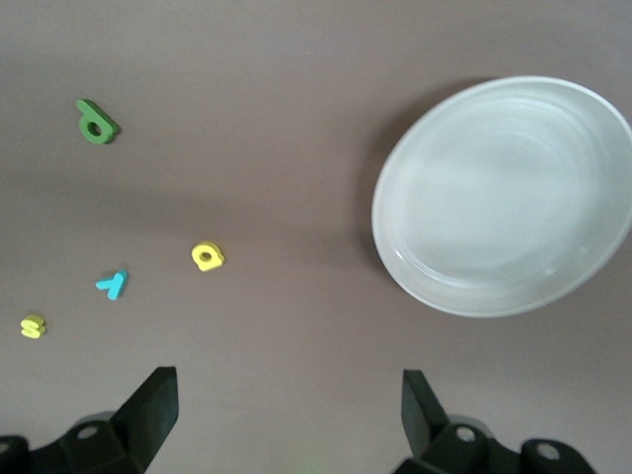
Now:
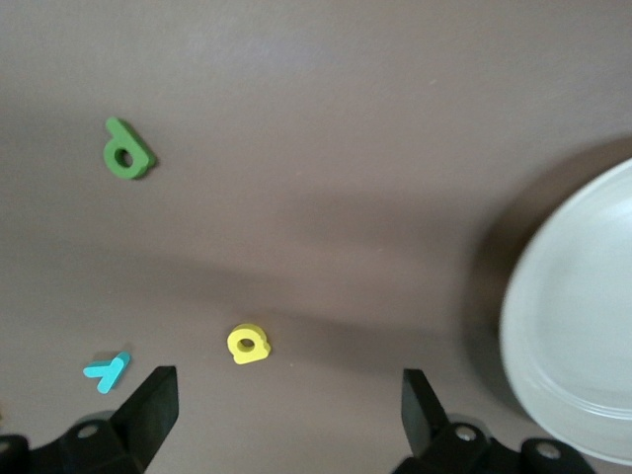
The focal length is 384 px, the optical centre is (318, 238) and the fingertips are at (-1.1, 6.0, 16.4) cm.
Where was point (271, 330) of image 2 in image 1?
[222, 243]
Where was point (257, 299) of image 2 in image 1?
[209, 222]
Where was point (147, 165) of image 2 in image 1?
[113, 132]
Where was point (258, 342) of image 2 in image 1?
[214, 254]
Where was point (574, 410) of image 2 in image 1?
[424, 276]
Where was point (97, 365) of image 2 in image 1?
[104, 280]
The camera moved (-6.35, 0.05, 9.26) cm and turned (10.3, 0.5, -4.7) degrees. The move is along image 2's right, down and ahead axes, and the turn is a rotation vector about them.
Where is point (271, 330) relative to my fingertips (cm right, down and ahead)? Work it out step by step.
Same point in image 1: (222, 243)
Lens distortion: small
Corrected for the turn = (222, 243) rotated by (-10.3, -0.5, 4.7) degrees = (214, 305)
Shift in x = 214 - 271 = -57 px
Pixels from centre = 214 - 318 = -104 px
Depth = (focal length · move right - pixels from centre · move ahead) / shift = (384 · (-6.35) - (-104) · 9.26) / (-57) = (-2438.4 - (-963.04)) / (-57) = -1475.36 / (-57) = 25.9 cm
Right of the camera = (x - centre x) · depth / focal length = (271 - 318) · 25.9 / 384 = -3.2 cm
Down from the camera = (y - centre y) · depth / focal length = (330 - 238) · 25.9 / 384 = 6.2 cm
Offset = (right, down, depth) - fingertips = (-3.2, 6.2, 25.9) - (-1.1, 6.0, 16.4) = (-2.1, 0.2, 9.5) cm
Between the fingers? no
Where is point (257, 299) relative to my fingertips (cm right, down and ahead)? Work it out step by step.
Same point in image 1: (209, 222)
Lens distortion: small
Corrected for the turn = (209, 222) rotated by (-10.3, -0.5, 4.7) degrees = (203, 282)
Shift in x = 203 - 257 = -54 px
Pixels from centre = 203 - 318 = -115 px
Depth = (focal length · move right - pixels from centre · move ahead) / shift = (384 · (-6.35) - (-115) · 9.26) / (-54) = (-2438.4 - (-1064.9)) / (-54) = -1373.5 / (-54) = 25.4 cm
Right of the camera = (x - centre x) · depth / focal length = (257 - 318) · 25.4 / 384 = -4.0 cm
Down from the camera = (y - centre y) · depth / focal length = (299 - 238) · 25.4 / 384 = 4.0 cm
Offset = (right, down, depth) - fingertips = (-4.0, 4.0, 25.4) - (-1.1, 6.0, 16.4) = (-2.9, -2.0, 9.0) cm
Between the fingers? no
